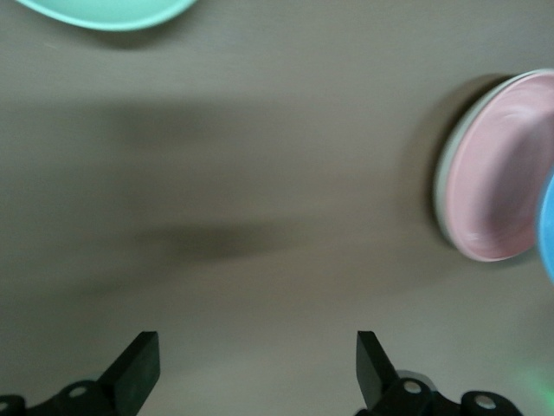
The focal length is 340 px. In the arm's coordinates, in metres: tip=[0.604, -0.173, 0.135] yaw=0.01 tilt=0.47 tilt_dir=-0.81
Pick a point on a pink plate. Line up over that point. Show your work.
Pink plate: at (497, 162)
Going straight down, the gripper lands at: (213, 222)
Gap right in the picture: about 0.301 m
Gap up in the picture: about 0.021 m
Picture right, in the arm's axes = (cos(yaw), sin(yaw)) = (cos(0.01), sin(0.01)) = (1.000, 0.010)
Picture up, in the arm's axes = (-sin(yaw), cos(yaw)) = (-0.010, 1.000)
Move = gap right * picture right + gap up * picture up = 0.301 * (1.000, 0.010) + 0.021 * (-0.010, 1.000) = (0.301, 0.024) m
Target = tip + move = (0.604, -0.173) + (0.301, 0.024) = (0.905, -0.149) m
Length of the move = sqrt(0.301^2 + 0.024^2) = 0.302 m
Lined up before moving (within 0.02 m)? 0.302 >= 0.02, so no
